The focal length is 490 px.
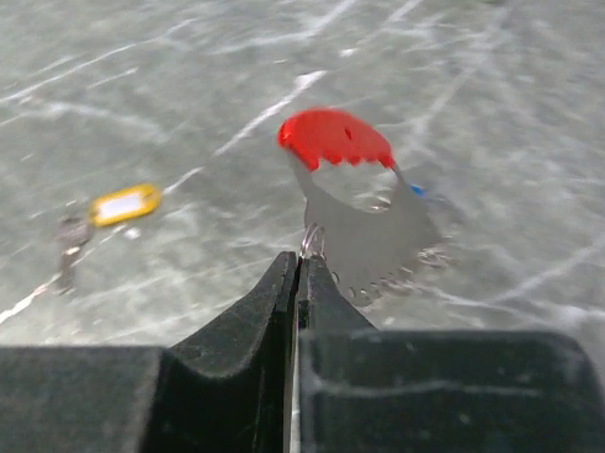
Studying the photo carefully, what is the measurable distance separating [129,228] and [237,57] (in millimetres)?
148

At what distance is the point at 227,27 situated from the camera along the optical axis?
14.56 inches

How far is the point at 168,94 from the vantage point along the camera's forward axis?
1.178 feet

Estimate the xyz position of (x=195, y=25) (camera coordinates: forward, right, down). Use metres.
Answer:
(0.374, -0.084, -0.157)

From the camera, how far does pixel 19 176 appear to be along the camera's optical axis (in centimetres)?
35.3

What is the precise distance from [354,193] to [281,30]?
0.144 metres

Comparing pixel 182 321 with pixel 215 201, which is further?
pixel 215 201

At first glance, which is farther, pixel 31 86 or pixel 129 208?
pixel 31 86

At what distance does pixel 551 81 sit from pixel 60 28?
378 millimetres

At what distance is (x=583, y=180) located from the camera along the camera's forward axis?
30.8cm

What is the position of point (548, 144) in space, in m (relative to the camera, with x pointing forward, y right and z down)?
(0.317, 0.166, -0.055)

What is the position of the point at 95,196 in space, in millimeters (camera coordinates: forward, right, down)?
(342, -144, -21)

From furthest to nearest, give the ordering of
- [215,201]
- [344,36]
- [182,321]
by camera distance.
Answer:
[344,36] → [215,201] → [182,321]

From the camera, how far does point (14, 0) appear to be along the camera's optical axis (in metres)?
0.400

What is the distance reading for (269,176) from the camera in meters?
0.333

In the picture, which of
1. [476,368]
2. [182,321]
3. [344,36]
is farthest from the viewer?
[344,36]

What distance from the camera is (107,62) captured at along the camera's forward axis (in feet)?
1.223

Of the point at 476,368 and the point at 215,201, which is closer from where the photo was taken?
the point at 476,368

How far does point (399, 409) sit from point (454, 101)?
0.333m

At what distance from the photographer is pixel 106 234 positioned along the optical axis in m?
0.334

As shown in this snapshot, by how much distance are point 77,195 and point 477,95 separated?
0.953ft

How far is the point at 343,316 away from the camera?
0.303 ft

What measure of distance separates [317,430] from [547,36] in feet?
1.270
